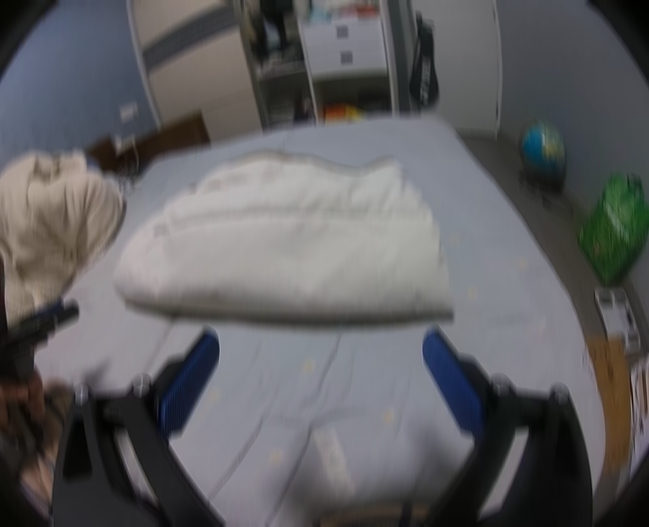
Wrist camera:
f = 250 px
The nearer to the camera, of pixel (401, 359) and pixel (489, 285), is pixel (401, 359).
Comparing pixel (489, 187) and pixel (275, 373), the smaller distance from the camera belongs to pixel (275, 373).
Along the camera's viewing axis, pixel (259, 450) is twenty centimetres out.
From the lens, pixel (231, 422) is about twenty-three centimetres away.
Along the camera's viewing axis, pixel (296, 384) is twenty-six centimetres out.
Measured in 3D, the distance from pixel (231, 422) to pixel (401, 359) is twenty-one centimetres.
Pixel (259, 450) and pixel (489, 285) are thirty-six centimetres apart.
